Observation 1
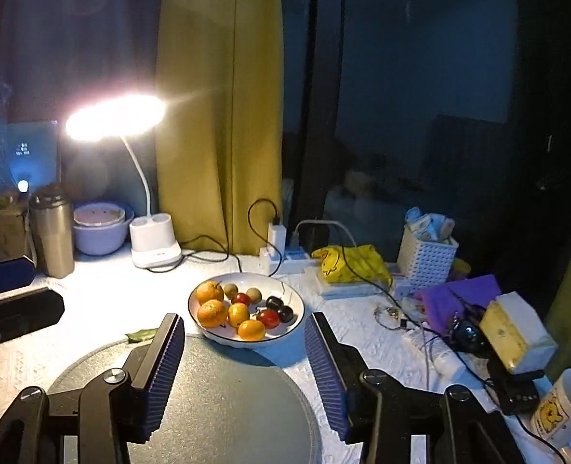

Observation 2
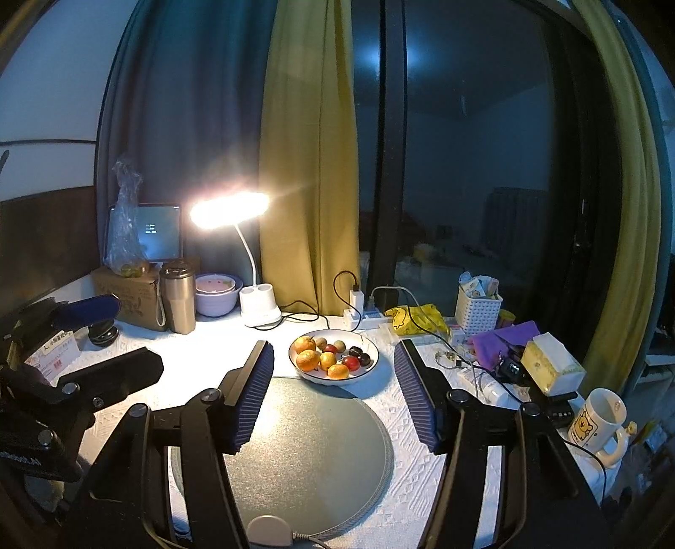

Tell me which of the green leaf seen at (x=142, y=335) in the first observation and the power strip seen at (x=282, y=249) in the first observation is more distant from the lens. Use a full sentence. Between the green leaf seen at (x=142, y=335) in the first observation and the power strip seen at (x=282, y=249) in the first observation, the object deeper in the scene is the power strip.
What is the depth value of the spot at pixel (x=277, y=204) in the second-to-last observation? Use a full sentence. Looking through the camera, the spot at pixel (x=277, y=204) in the second-to-last observation is about 23.4 in away.
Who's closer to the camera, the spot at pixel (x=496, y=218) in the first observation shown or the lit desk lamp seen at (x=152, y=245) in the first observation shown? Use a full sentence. The nearer to the camera, of the spot at pixel (x=496, y=218) in the first observation shown and the lit desk lamp seen at (x=152, y=245) in the first observation shown, is the lit desk lamp seen at (x=152, y=245) in the first observation shown.
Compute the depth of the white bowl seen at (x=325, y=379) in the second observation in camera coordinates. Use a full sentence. Seen from the camera, the white bowl seen at (x=325, y=379) in the second observation lies at a depth of 16.3 in.
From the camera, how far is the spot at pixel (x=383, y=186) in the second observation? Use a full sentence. The estimated depth of the spot at pixel (x=383, y=186) in the second observation from the camera is 25.7 in.
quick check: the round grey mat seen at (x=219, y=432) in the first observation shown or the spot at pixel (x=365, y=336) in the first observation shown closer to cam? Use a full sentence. Between the round grey mat seen at (x=219, y=432) in the first observation shown and the spot at pixel (x=365, y=336) in the first observation shown, the lens is nearest to the round grey mat seen at (x=219, y=432) in the first observation shown.
